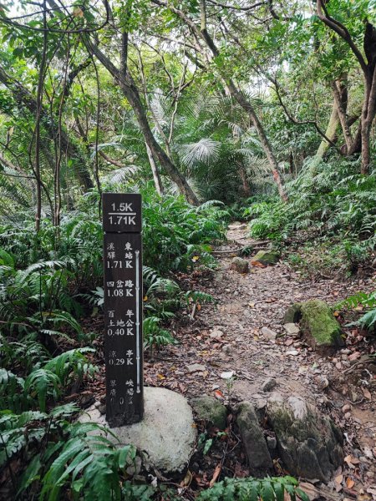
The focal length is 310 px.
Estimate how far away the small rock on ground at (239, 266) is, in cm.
544.9
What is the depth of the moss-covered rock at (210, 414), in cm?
236.7
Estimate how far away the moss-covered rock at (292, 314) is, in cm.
378.3
